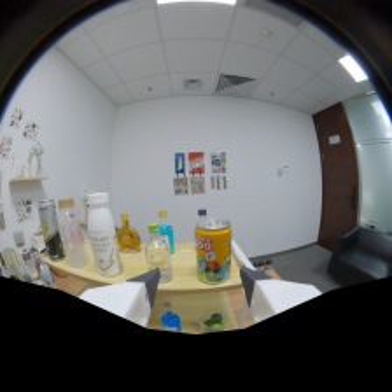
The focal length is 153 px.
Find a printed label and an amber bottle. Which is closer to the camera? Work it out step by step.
Printed label: at (212, 253), depth: about 20.2 cm
Amber bottle: at (128, 233), depth: about 32.3 cm
Compare the depths: 20.2 < 32.3
Closer: printed label
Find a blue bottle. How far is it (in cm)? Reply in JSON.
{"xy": [165, 233], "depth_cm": 31.7}
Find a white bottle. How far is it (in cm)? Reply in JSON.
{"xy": [104, 235], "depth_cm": 21.1}
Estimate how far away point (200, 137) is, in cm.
196.8
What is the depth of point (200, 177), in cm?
200.7
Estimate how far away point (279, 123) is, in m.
1.985
